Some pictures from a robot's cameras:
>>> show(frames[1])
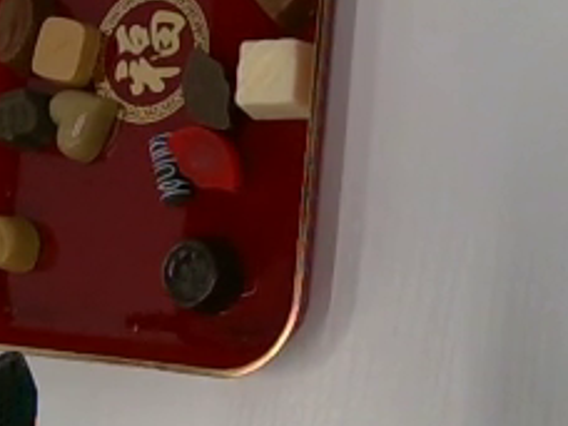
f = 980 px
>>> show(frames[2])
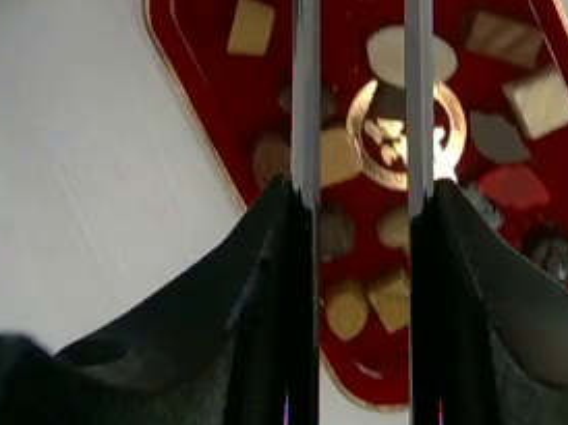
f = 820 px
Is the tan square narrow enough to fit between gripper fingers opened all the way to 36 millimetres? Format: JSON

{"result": true}

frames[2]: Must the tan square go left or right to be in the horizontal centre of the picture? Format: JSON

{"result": "left"}

